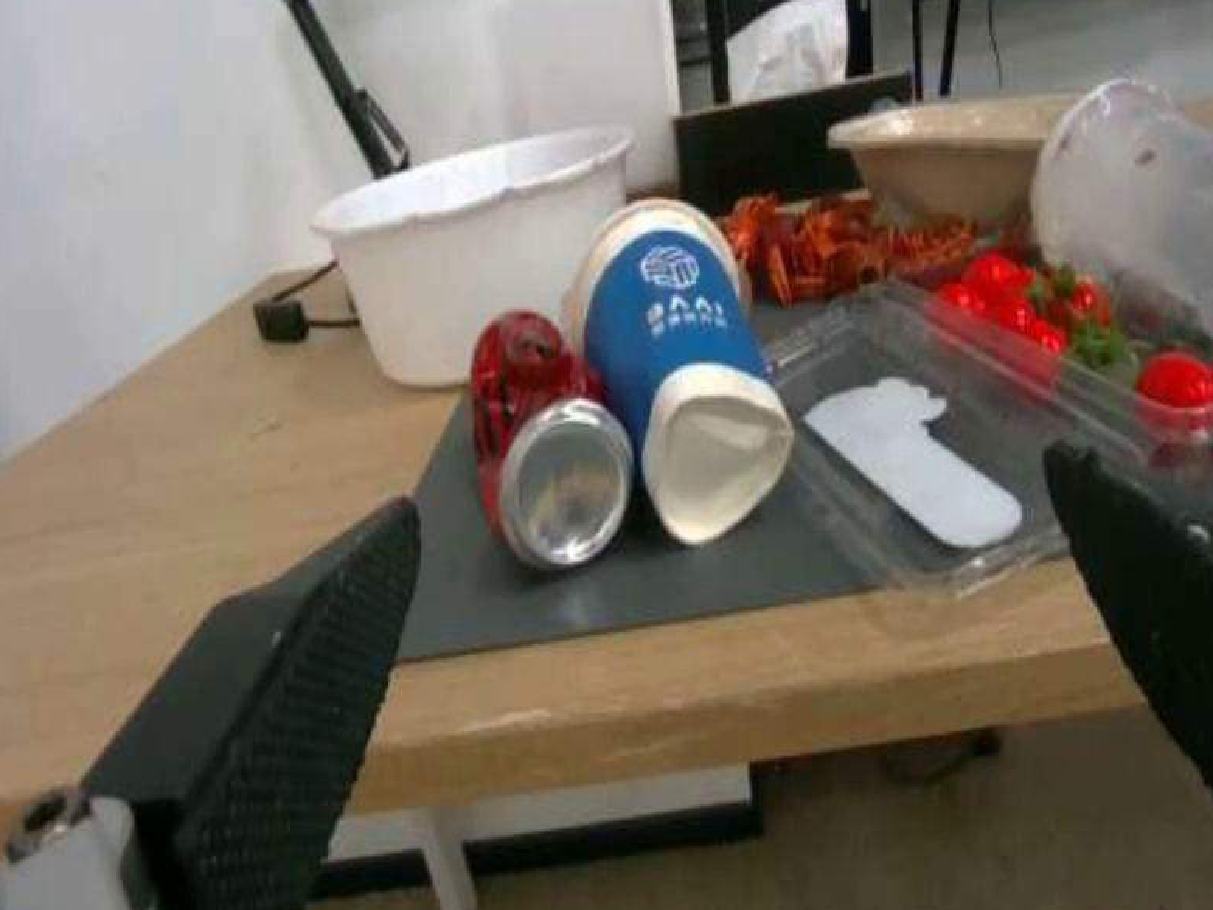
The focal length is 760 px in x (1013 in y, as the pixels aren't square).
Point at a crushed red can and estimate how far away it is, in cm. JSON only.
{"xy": [552, 446], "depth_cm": 28.4}
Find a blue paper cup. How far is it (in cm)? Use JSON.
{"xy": [656, 317], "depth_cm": 31.0}
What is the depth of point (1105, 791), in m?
1.091
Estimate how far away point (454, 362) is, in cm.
48.1
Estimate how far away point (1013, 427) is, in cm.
30.9
